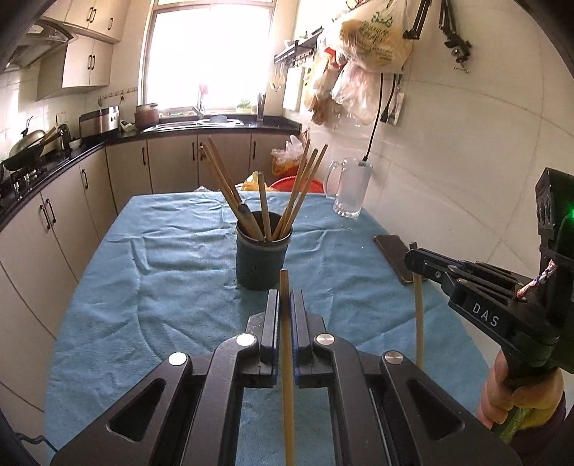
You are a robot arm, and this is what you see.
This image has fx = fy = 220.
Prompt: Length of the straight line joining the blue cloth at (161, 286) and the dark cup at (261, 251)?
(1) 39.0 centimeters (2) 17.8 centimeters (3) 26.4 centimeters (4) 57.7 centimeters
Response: 2

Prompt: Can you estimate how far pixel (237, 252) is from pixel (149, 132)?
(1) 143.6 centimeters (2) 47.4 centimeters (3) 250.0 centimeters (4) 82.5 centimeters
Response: 1

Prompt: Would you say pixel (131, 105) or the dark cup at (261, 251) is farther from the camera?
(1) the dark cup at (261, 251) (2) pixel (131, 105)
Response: 2

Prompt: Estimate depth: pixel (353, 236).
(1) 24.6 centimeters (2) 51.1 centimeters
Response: 2

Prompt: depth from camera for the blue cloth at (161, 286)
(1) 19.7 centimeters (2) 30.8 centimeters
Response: 2

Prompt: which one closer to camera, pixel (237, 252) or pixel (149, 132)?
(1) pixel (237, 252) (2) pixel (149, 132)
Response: 1

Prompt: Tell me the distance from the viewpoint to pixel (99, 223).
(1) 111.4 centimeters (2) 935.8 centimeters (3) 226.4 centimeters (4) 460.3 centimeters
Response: 1

